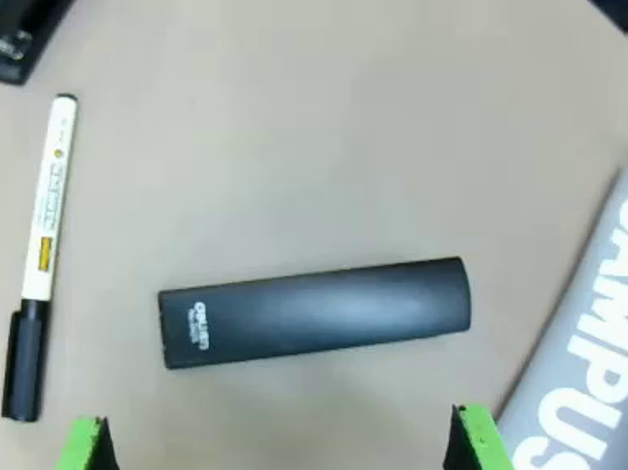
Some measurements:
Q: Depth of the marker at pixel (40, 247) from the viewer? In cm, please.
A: 22.1 cm
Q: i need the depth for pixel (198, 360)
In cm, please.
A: 21.0 cm
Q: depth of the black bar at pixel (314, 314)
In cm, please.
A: 21.0 cm
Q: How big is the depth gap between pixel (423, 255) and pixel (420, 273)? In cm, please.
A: 4.8 cm
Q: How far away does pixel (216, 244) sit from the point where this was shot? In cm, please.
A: 24.6 cm
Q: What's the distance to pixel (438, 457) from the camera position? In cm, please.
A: 25.2 cm
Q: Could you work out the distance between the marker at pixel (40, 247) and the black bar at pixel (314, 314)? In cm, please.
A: 11.2 cm
